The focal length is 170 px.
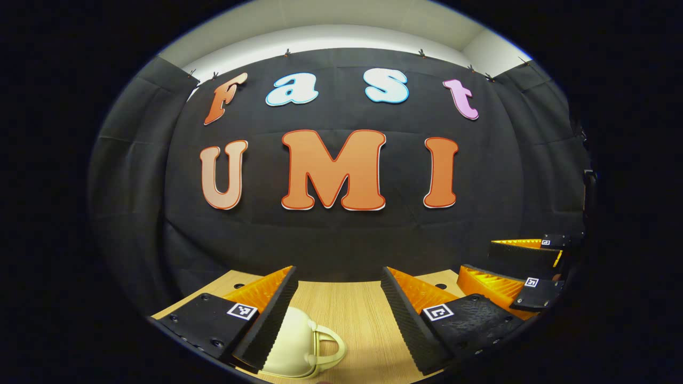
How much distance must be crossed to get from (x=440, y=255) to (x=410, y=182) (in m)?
0.404

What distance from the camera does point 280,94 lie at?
57.9cm

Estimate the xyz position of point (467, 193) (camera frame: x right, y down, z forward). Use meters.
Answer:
(0.549, -0.010, 0.595)

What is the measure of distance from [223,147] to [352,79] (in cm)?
66.4

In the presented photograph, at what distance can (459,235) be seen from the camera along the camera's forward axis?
24.12 inches

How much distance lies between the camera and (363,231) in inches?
24.94

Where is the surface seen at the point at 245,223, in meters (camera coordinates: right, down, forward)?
(-0.412, 0.136, 0.642)

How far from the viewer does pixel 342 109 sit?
23.17 inches

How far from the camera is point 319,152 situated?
22.74 inches

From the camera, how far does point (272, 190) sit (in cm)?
62.4

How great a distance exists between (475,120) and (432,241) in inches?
27.24

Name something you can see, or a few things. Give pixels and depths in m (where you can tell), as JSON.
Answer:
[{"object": "loop handle", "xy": [328, 349]}, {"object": "wooden table", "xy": [352, 309]}, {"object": "black cloth wall", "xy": [341, 240], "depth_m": 0.640}]

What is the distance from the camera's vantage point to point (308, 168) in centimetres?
58.2

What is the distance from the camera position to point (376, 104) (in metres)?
0.577

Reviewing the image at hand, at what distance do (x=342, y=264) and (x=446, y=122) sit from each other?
822mm
